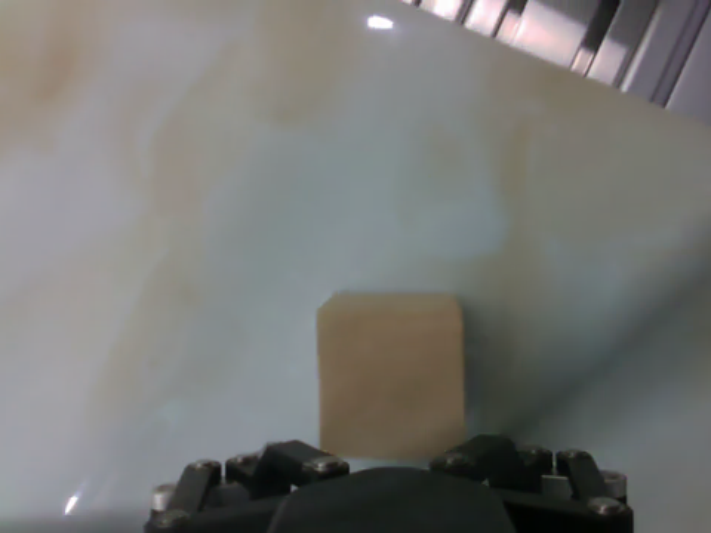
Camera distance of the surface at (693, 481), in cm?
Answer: approximately 31.3 cm
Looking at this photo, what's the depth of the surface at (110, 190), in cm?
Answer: approximately 32.5 cm
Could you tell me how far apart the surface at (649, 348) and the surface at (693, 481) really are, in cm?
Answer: approximately 6.8 cm
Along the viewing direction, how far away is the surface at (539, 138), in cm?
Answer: approximately 30.9 cm
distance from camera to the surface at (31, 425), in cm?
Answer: approximately 33.3 cm
